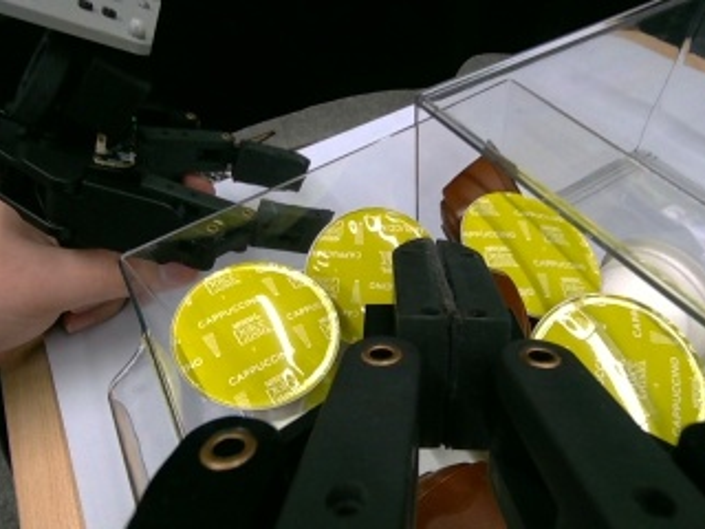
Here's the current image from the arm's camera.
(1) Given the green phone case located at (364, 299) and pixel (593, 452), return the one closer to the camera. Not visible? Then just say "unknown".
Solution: unknown
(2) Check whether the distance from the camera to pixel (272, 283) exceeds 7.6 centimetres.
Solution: Yes.
